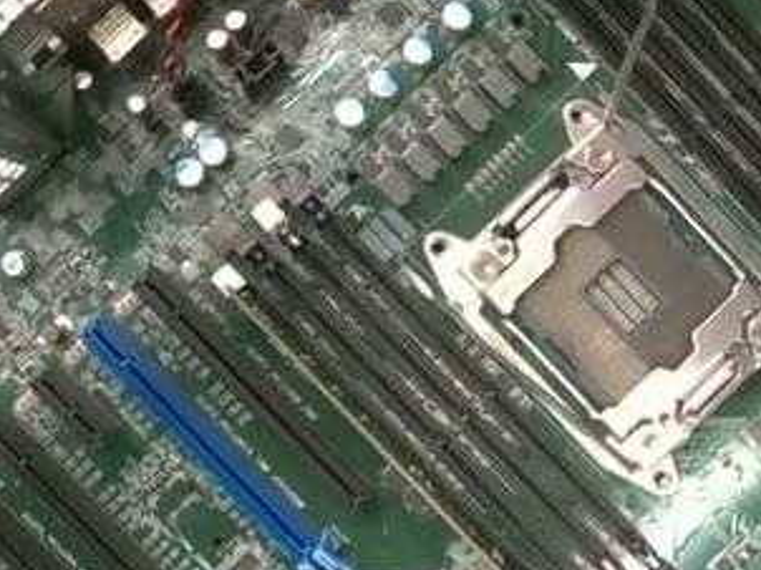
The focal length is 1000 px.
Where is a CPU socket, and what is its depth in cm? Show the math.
Location: (616, 286)
Edges: (522, 192), (723, 401)
Span in pixels = sqrt((723 - 522)^2 + (401 - 192)^2) = 290 px
Actual span: about 8.4 cm
Distance = focal length * actual span / span in pixels = 1000 * 8.4 / 290 = 29.0 cm
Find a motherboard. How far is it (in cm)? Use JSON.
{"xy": [391, 298], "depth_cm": 28.5}
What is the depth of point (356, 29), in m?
0.289
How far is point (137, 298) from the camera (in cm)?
28.9
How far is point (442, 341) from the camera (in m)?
0.286
